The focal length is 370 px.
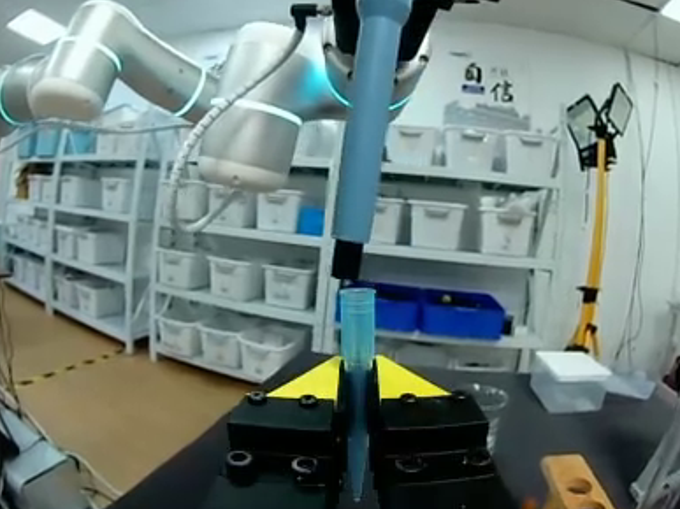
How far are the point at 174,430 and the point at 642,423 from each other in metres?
1.741

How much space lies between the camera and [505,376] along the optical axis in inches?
24.96

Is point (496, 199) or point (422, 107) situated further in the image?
point (422, 107)

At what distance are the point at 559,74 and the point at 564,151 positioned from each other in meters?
0.877

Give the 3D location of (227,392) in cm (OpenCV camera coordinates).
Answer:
(-65.5, 80.5, 198.5)

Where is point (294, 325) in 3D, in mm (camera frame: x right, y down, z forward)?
(-288, 447, 2293)

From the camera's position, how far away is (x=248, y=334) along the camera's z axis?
2.097m

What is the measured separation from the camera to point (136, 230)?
222.7 cm

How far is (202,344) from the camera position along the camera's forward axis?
208.8cm

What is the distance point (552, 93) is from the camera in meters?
2.068

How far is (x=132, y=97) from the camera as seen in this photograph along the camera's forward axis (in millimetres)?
2811

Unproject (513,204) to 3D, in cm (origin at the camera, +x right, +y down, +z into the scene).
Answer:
(81.3, -22.6, 159.1)

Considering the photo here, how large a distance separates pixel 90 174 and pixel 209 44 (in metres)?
1.619

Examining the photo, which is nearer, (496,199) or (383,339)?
(496,199)

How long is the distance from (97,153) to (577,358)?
3123 millimetres

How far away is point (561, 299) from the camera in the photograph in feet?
6.850

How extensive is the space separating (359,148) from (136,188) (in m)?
2.518

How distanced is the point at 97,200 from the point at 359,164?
10.584ft

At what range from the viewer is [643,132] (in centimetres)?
190.0

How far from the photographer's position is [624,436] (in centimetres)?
35.2

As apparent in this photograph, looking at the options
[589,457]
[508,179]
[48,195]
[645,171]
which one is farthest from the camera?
[48,195]

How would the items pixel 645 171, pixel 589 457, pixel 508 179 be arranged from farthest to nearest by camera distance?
pixel 645 171 → pixel 508 179 → pixel 589 457

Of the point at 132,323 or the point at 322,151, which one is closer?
the point at 322,151
